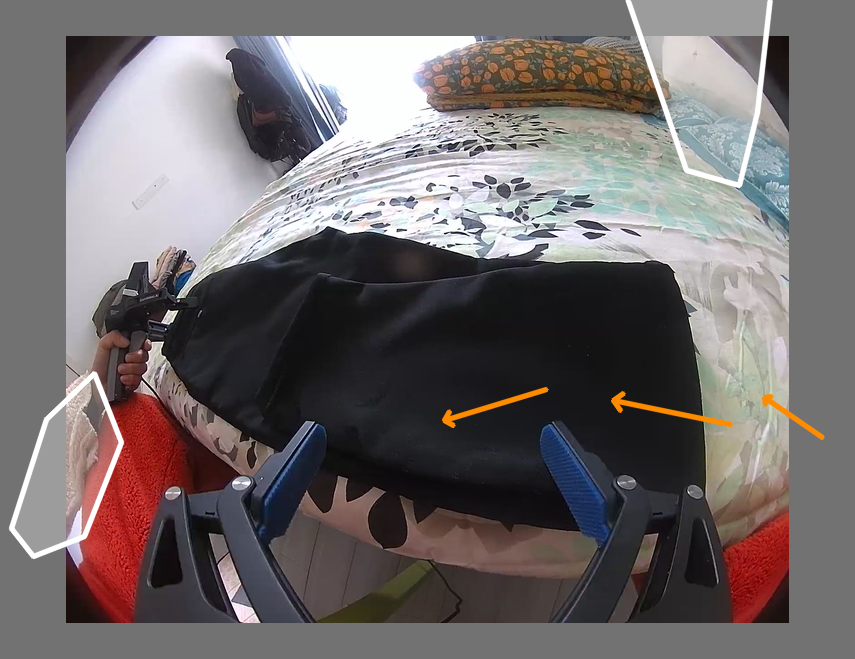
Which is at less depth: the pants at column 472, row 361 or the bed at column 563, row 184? pants
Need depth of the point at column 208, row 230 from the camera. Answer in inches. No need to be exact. 60
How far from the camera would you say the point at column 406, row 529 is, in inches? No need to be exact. 6
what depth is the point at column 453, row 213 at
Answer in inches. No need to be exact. 12
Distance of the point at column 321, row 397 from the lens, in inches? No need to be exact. 7
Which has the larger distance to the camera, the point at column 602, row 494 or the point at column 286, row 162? point at column 286, row 162
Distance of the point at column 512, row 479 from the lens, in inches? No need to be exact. 5
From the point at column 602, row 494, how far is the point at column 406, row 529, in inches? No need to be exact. 5
